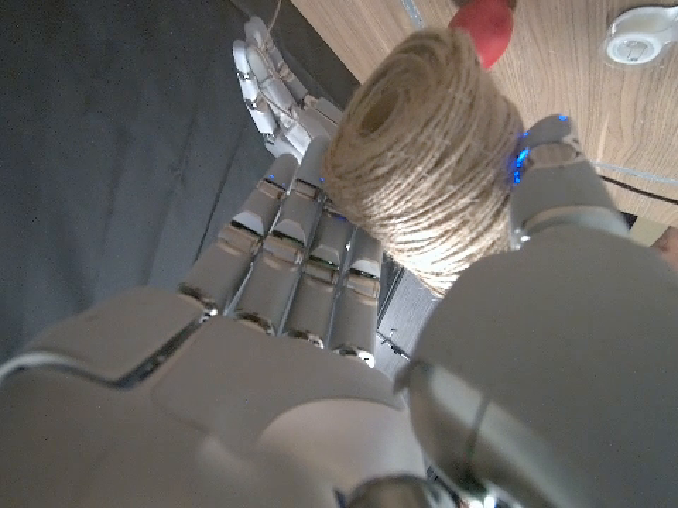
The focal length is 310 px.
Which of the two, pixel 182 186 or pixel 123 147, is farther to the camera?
pixel 182 186

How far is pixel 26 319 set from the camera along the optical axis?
51.3cm

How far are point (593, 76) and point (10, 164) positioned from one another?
0.811m

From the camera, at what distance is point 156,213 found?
1.906 feet

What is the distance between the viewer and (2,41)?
38.9cm

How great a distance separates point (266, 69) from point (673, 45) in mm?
412

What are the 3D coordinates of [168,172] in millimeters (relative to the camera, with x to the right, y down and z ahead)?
(-317, -138, 570)

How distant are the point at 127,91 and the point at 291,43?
32.1 centimetres

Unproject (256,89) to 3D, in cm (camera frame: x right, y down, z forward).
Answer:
(-8.2, -14.8, 30.8)

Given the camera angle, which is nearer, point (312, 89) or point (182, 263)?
point (182, 263)

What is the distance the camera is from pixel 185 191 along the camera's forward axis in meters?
0.601

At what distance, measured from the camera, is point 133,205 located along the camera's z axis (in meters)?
0.552

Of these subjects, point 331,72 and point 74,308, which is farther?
point 331,72

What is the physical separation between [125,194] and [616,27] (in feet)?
2.297

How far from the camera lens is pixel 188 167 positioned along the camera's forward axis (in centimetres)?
58.8

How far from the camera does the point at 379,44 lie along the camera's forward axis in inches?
24.03

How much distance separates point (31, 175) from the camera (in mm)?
452

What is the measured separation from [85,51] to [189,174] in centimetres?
21.4

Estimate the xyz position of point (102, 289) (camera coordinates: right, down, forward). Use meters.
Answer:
(-0.453, 0.064, 0.572)

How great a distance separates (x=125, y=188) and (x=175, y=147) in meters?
0.110

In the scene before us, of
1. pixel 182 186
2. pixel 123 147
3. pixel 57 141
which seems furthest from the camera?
pixel 182 186

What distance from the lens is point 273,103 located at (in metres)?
0.309

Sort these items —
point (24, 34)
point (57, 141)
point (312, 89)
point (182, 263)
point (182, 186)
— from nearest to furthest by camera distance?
point (24, 34), point (57, 141), point (182, 186), point (182, 263), point (312, 89)
